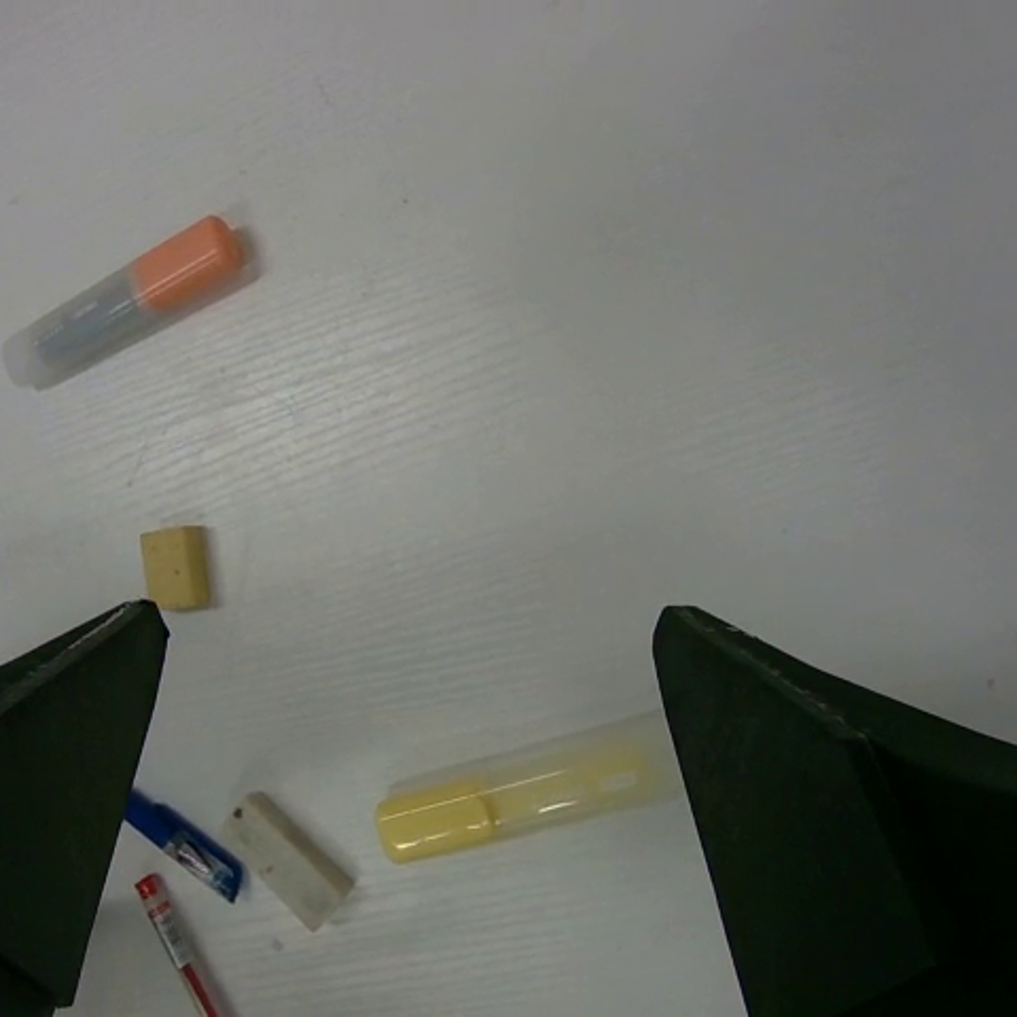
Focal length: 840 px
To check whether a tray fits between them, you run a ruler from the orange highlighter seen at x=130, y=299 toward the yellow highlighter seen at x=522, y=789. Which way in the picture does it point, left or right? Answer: right
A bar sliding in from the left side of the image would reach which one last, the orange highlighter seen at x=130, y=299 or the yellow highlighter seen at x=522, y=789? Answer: the yellow highlighter
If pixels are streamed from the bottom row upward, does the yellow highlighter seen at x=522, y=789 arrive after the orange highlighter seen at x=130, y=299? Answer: no
